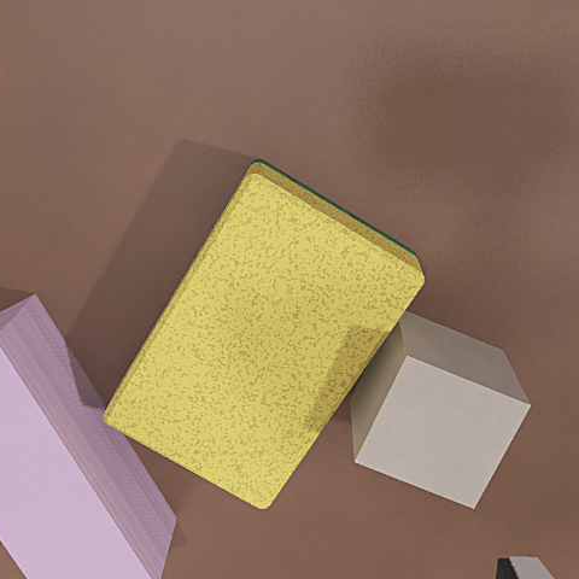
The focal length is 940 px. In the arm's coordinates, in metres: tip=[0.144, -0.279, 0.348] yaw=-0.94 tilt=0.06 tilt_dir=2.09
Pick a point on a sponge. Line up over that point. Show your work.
Sponge: pixel (264, 335)
Where the gripper would land: (273, 164)
Offset right in the image ~ -0.001 m
Offset up in the image ~ -0.055 m
Image right, in the arm's axes = (cos(yaw), sin(yaw)) = (cos(-0.94), sin(-0.94)) = (0.590, -0.808)
Image up, in the arm's axes = (-sin(yaw), cos(yaw)) = (0.808, 0.590)
Move = offset right * image right + offset up * image up = -0.001 * (0.590, -0.808) + (-0.055) * (0.808, 0.590) = (-0.045, -0.032) m
Target = tip + move = (0.144, -0.279) + (-0.045, -0.032) = (0.099, -0.311) m
Length of the move = sqrt((-0.045)**2 + (-0.032)**2) = 0.055 m
Lined up before the move (within 0.02 m)? 0.055 >= 0.02, so no
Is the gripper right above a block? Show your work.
Block: pixel (436, 409)
Where the gripper would land: (273, 164)
Offset right in the image ~ 0.059 m
Offset up in the image ~ -0.072 m
Image right, in the arm's axes = (cos(yaw), sin(yaw)) = (cos(-0.94), sin(-0.94)) = (0.590, -0.808)
Image up, in the arm's axes = (-sin(yaw), cos(yaw)) = (0.808, 0.590)
Move = offset right * image right + offset up * image up = 0.059 * (0.590, -0.808) + (-0.072) * (0.808, 0.590) = (-0.023, -0.090) m
Target = tip + move = (0.144, -0.279) + (-0.023, -0.090) = (0.121, -0.369) m
Length of the move = sqrt((-0.023)**2 + (-0.090)**2) = 0.093 m
Lined up (within 0.02 m)? 0.093 >= 0.02, so no
